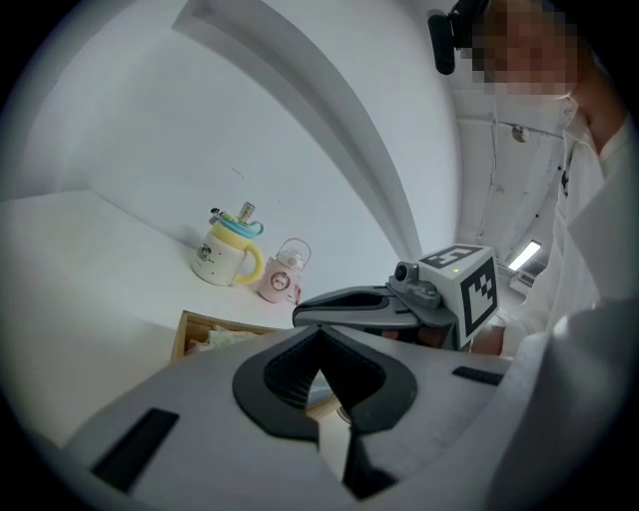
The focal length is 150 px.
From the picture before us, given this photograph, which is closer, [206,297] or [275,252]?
[206,297]

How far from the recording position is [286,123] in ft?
1.381

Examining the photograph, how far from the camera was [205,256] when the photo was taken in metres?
0.300

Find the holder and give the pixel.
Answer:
(186, 328)

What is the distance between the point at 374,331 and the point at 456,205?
2.753 m

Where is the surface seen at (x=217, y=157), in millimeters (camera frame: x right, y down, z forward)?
(-305, -292, 357)

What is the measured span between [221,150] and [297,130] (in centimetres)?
27.1

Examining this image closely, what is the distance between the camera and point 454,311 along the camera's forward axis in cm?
9.2

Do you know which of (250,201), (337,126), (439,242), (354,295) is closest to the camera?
(354,295)

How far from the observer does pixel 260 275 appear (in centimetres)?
35.9

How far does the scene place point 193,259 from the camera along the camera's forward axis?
0.347 m

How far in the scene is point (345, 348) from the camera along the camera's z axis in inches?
2.97

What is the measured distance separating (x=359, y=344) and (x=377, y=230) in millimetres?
971

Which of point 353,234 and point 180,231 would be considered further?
point 353,234

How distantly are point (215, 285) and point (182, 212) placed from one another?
264mm

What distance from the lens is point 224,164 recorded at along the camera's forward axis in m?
0.377

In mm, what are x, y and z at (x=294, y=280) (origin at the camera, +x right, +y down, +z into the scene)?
(-73, 79, 434)

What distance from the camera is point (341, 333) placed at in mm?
92
